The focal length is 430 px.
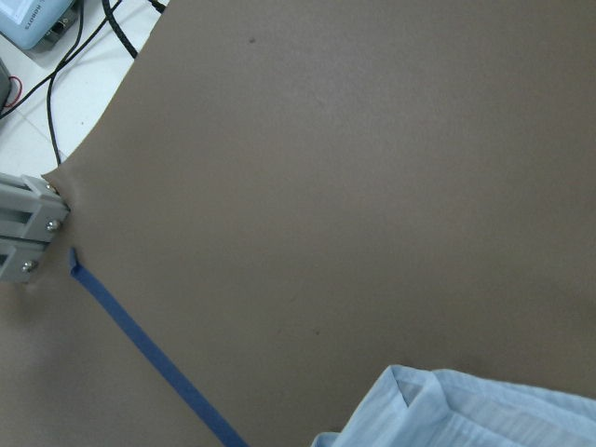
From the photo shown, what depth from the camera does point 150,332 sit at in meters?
0.256

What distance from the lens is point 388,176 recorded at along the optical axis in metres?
0.217

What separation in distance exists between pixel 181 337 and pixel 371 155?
0.148 metres

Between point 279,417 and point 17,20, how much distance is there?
53.4cm

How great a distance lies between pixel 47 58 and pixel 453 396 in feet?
1.806

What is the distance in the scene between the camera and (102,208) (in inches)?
11.30

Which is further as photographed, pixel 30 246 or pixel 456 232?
pixel 30 246

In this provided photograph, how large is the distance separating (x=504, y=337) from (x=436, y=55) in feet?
0.455

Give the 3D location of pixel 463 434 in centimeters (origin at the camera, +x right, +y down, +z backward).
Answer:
(7.0, 9.1, -18.3)

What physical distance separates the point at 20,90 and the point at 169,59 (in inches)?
13.30

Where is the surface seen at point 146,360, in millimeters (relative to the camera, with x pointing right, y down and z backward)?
(-90, 82, -254)

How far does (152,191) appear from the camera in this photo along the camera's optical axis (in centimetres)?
27.4

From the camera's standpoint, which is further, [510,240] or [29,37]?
[29,37]

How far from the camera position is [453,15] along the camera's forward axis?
21.7 centimetres

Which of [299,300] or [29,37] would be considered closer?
[299,300]

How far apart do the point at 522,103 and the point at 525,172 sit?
3.3 centimetres

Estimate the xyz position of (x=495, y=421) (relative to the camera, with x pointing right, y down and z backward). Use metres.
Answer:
(0.082, 0.083, -0.179)

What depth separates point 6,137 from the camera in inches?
20.06

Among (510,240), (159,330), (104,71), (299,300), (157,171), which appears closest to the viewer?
(510,240)

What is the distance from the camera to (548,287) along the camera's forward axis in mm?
182

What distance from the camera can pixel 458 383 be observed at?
0.614 ft

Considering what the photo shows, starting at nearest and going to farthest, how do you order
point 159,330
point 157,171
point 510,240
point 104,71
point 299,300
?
point 510,240, point 299,300, point 159,330, point 157,171, point 104,71

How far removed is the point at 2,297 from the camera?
31.2 centimetres
